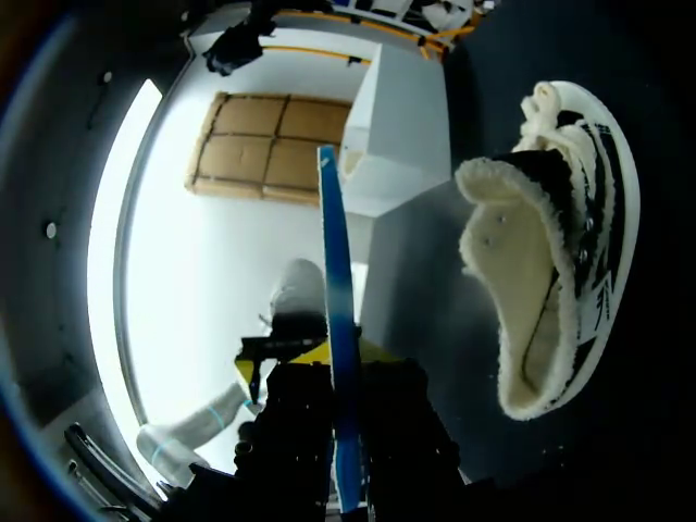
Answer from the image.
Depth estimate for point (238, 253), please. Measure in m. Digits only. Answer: 1.418
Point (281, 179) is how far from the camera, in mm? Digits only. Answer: 1320
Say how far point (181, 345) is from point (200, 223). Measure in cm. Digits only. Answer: 94.2
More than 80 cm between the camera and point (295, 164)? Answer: Yes.
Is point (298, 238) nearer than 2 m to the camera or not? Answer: Yes.
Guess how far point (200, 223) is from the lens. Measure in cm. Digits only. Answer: 136.8
